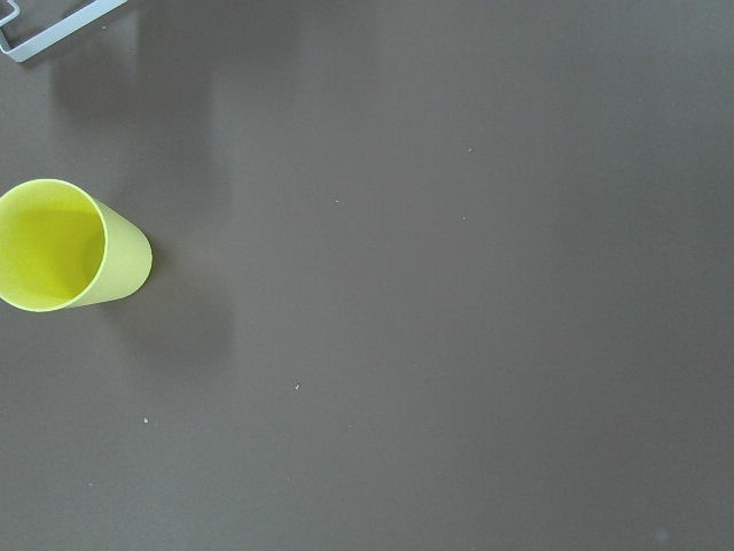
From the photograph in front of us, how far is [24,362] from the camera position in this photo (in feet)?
1.24

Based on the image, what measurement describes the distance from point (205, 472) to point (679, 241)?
1.188 ft

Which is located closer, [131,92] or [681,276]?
[681,276]

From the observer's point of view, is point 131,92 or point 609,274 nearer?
point 609,274

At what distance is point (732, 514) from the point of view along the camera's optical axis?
0.35 meters

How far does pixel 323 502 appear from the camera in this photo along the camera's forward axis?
1.185ft

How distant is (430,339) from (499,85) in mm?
187

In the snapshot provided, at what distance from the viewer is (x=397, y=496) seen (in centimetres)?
36.0

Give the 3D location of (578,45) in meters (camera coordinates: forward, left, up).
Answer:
(0.381, -0.151, 0.167)

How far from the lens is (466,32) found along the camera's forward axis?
38.5cm

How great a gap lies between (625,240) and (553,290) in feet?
0.20

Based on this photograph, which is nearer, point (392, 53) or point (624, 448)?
point (624, 448)

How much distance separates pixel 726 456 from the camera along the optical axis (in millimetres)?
354

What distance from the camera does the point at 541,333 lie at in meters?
0.36

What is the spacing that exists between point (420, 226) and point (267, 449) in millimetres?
186

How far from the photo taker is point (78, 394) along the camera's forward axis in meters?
0.37

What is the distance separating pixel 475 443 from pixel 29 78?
1.369 ft

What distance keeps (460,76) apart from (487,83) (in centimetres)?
2.0

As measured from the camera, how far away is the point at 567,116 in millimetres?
377

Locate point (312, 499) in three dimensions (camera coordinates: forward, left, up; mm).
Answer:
(362, 37, -150)

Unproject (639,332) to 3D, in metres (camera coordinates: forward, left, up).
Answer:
(0.363, -0.185, -0.037)
